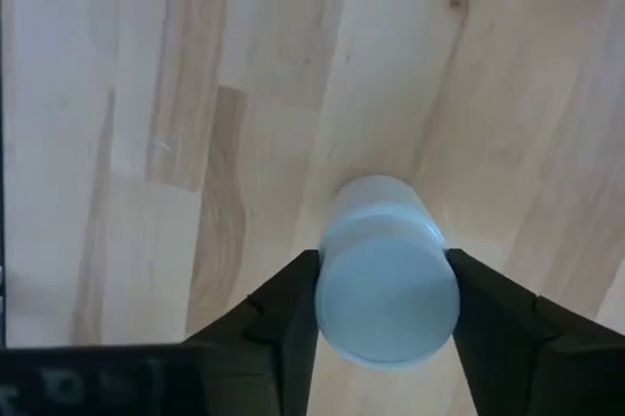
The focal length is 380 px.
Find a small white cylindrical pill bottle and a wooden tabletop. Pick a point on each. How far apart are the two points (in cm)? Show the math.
Small white cylindrical pill bottle: pixel (385, 278), depth ≈ 8.7 cm
Wooden tabletop: pixel (124, 173), depth ≈ 16.7 cm
Difference across the image ≈ 11.4 cm
Depth difference = 16.7 - 8.7 = 8.0 cm
Straight-line distance = √(difference across the image² + depth difference²) = √(11.4² + 8.0²) = 13.9 cm
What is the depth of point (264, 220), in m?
0.165
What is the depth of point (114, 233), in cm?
17.5
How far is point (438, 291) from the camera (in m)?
0.088
